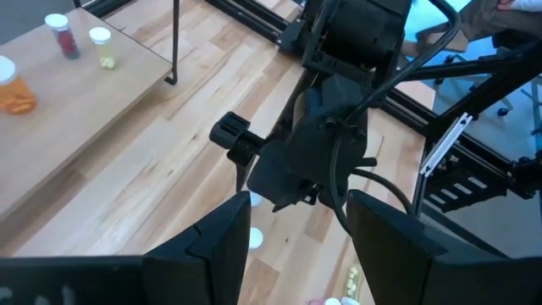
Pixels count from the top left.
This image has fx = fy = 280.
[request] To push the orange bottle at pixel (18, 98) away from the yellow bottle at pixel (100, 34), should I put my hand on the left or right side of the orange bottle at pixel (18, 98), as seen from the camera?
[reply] Right
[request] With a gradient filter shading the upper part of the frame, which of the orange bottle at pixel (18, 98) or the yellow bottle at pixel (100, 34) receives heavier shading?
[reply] The yellow bottle
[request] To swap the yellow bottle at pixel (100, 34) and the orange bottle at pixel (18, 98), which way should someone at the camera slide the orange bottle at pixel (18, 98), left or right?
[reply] Right
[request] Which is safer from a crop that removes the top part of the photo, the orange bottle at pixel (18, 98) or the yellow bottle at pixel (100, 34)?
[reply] The orange bottle
